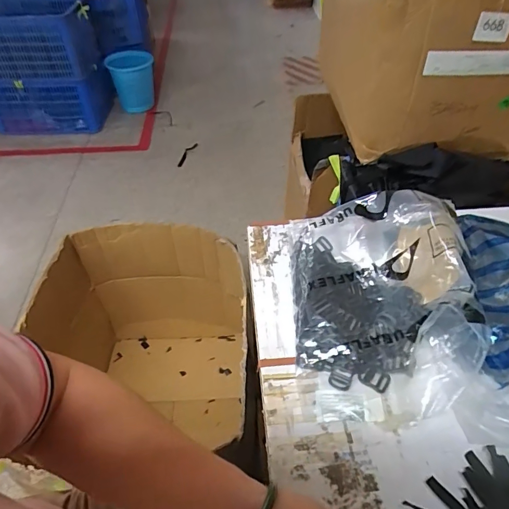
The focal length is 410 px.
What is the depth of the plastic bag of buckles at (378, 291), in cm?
51.5
